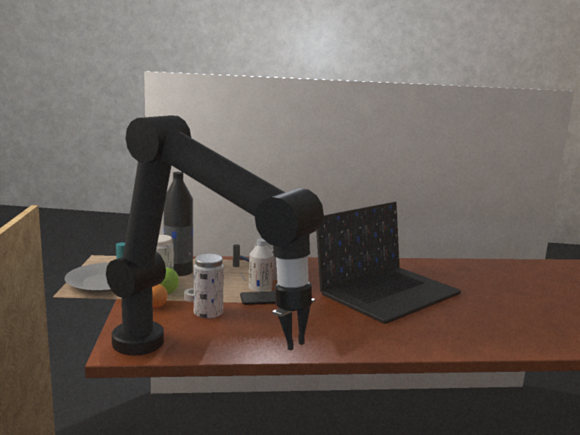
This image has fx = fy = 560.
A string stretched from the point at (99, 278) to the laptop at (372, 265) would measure 3 feet.
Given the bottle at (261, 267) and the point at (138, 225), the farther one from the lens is the bottle at (261, 267).
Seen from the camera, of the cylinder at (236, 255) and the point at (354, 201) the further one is the point at (354, 201).
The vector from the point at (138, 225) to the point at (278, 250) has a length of 1 foot.
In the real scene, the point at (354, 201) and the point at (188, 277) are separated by 3 feet, point to point.
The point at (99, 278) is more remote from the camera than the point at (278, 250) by 2 feet.
